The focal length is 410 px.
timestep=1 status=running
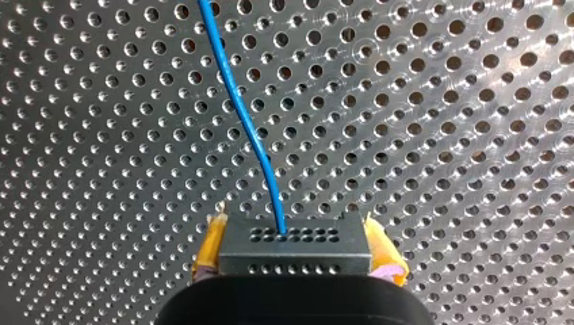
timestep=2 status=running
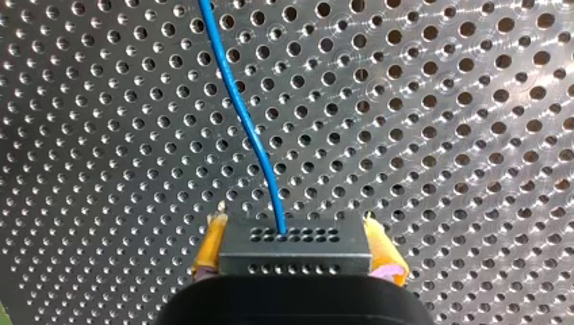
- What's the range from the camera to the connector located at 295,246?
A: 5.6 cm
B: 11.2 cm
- B
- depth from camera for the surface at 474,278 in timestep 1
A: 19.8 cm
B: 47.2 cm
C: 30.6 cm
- C
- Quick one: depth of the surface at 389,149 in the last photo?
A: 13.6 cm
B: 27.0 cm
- B
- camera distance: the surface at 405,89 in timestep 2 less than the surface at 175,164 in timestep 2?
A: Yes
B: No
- A
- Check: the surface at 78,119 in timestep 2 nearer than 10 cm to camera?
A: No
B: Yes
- A
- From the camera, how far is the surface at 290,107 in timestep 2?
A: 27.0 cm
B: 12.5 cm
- A
